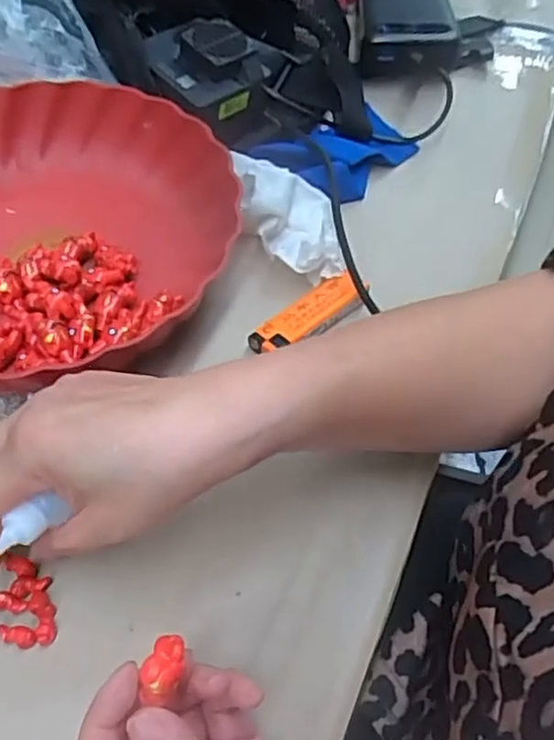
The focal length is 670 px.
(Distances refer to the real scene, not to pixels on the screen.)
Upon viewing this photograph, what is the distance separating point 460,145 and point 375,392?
0.985ft

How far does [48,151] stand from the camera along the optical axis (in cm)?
48.0

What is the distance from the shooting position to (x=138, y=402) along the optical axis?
26.7cm

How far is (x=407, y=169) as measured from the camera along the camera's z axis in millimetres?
520

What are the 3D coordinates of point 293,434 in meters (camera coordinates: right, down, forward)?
(0.005, 0.028, 0.279)

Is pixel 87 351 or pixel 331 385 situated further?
pixel 87 351

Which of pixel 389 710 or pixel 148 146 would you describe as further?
pixel 148 146

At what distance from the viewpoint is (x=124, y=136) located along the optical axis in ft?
1.567

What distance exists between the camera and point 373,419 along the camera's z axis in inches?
11.88

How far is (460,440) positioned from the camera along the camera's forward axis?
0.327 metres

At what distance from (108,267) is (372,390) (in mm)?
200

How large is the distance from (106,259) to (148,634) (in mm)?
231

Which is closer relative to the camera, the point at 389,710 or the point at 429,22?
the point at 389,710

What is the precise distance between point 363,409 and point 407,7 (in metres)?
0.472

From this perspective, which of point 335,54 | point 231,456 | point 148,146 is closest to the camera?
point 231,456

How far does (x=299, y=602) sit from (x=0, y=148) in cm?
37.3

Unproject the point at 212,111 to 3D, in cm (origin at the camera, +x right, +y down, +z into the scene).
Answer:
(-4.8, -17.3, 48.4)

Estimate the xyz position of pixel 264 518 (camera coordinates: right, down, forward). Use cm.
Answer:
(-0.8, 7.5, 32.7)

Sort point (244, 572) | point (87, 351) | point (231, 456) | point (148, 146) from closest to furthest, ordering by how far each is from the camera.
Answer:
point (231, 456) < point (244, 572) < point (87, 351) < point (148, 146)

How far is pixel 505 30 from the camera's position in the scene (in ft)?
2.132

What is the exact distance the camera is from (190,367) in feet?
1.252

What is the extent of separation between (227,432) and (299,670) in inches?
4.61

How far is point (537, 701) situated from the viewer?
0.672 ft
